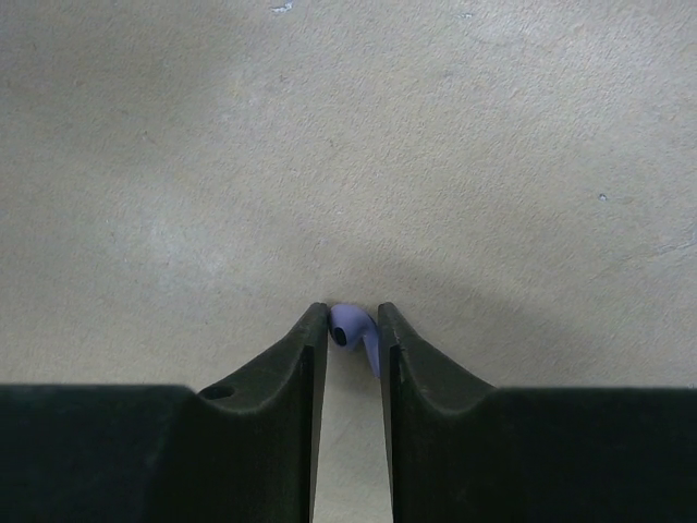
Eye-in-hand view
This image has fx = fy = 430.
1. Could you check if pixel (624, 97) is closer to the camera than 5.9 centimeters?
Nope.
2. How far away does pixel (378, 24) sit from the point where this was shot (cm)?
The camera is separated from pixel (378, 24) by 13.0 centimeters.
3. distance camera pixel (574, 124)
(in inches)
The range from the camera to pixel (574, 124) is 5.3 inches.
